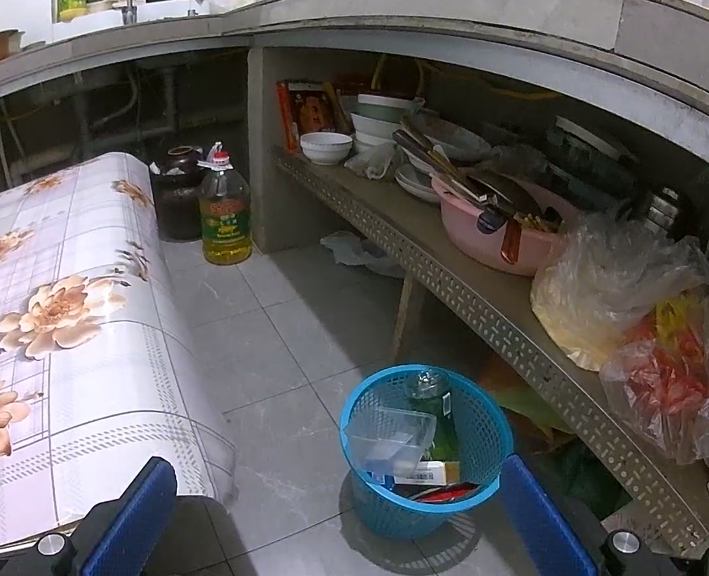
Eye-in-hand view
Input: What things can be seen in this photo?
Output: A flower-patterned table covering, a bottle of yellow oil, a dark jar, a blue basket with discarded items, and a shelf holding bowls, a pink basin and plastic bags.
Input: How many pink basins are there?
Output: There is one pink basin.
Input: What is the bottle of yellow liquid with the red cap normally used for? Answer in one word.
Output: Cooking
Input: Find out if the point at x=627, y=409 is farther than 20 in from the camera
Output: No.
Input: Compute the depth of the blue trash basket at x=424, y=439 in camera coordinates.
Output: 19.7 in.
